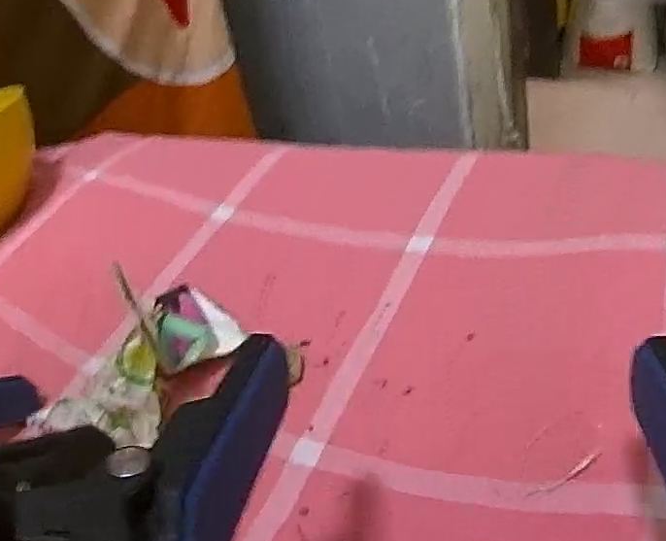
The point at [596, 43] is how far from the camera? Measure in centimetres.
approx. 125.6 centimetres
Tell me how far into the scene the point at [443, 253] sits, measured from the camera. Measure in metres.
approx. 0.225 metres
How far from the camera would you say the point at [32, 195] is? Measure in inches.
approx. 12.7 inches
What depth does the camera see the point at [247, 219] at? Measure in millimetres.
approx. 273 millimetres
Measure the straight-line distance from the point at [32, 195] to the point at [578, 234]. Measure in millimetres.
approx. 296 millimetres
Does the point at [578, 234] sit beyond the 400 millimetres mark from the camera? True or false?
false
